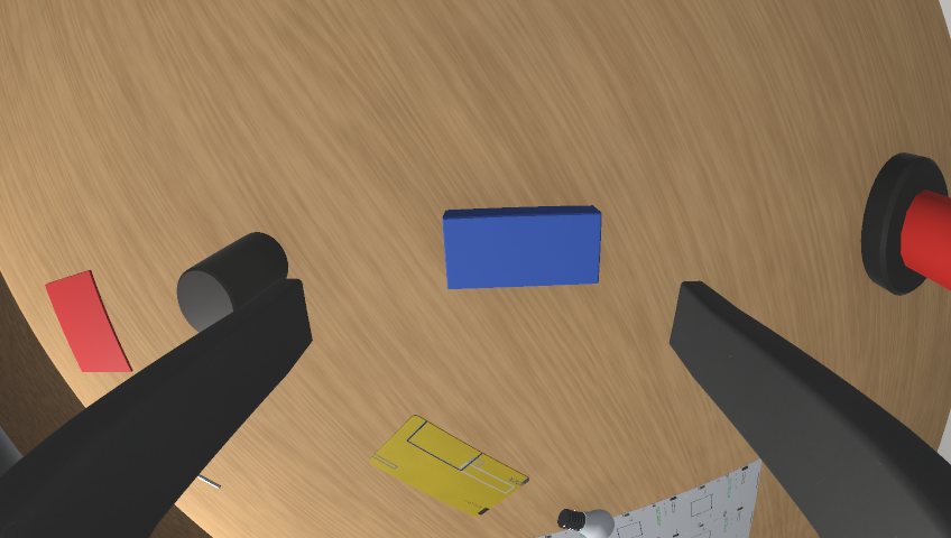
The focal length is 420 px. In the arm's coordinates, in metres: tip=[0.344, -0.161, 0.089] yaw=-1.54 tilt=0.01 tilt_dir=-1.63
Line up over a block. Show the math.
Block: at (522, 247)
Going straight down, the gripper lands at: (489, 252)
Gap right in the picture ≈ 0.013 m
Gap up in the picture ≈ 0.003 m
Picture right, in the arm's axes = (cos(yaw), sin(yaw)) = (cos(-1.54), sin(-1.54)) = (0.031, -1.000)
Picture up, in the arm's axes = (-sin(yaw), cos(yaw)) = (1.000, 0.031)
Move = gap right × picture right + gap up × picture up = 0.013 × (0.031, -1.000) + 0.003 × (1.000, 0.031) = (0.003, -0.013) m
New position = tip + move = (0.344, -0.161) + (0.003, -0.013) = (0.347, -0.174) m
Distance to move = √(0.003² + (-0.013)²) = 0.013 m
Lined up already (within 0.02 m)? 0.013 < 0.02, so yes
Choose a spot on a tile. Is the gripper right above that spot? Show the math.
Tile: at (86, 324)
Going straight down, the gripper lands at: (489, 252)
Gap right in the picture ≈ -0.287 m
Gap up in the picture ≈ -0.055 m
Picture right, in the arm's axes = (cos(yaw), sin(yaw)) = (cos(-1.54), sin(-1.54)) = (0.031, -1.000)
Picture up, in the arm's axes = (-sin(yaw), cos(yaw)) = (1.000, 0.031)
Move = gap right × picture right + gap up × picture up = -0.287 × (0.031, -1.000) + (-0.055) × (1.000, 0.031) = (-0.064, 0.285) m
New position = tip + move = (0.344, -0.161) + (-0.064, 0.285) = (0.280, 0.124) m
Distance to move = √((-0.064)² + 0.285²) = 0.292 m
Lined up (within 0.02 m)? 0.292 ≥ 0.02, so no
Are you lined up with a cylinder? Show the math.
Cylinder: at (230, 279)
Going straight down, the gripper lands at: (489, 252)
Gap right in the picture ≈ -0.099 m
Gap up in the picture ≈ 0.000 m
Picture right, in the arm's axes = (cos(yaw), sin(yaw)) = (cos(-1.54), sin(-1.54)) = (0.031, -1.000)
Picture up, in the arm's axes = (-sin(yaw), cos(yaw)) = (1.000, 0.031)
Move = gap right × picture right + gap up × picture up = -0.099 × (0.031, -1.000) + 0.000 × (1.000, 0.031) = (-0.003, 0.099) m
New position = tip + move = (0.344, -0.161) + (-0.003, 0.099) = (0.341, -0.062) m
Distance to move = √((-0.003)² + 0.099²) = 0.099 m
Lined up (within 0.02 m)? 0.099 ≥ 0.02, so no
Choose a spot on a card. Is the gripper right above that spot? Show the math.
Card: at (446, 467)
Going straight down, the gripper lands at: (489, 252)
Gap right in the picture ≈ -0.024 m
Gap up in the picture ≈ -0.139 m
Picture right, in the arm's axes = (cos(yaw), sin(yaw)) = (cos(-1.54), sin(-1.54)) = (0.031, -1.000)
Picture up, in the arm's axes = (-sin(yaw), cos(yaw)) = (1.000, 0.031)
Move = gap right × picture right + gap up × picture up = -0.024 × (0.031, -1.000) + (-0.139) × (1.000, 0.031) = (-0.140, 0.020) m
New position = tip + move = (0.344, -0.161) + (-0.140, 0.020) = (0.204, -0.141) m
Distance to move = √((-0.140)² + 0.020²) = 0.141 m
Lined up (within 0.02 m)? 0.141 ≥ 0.02, so no
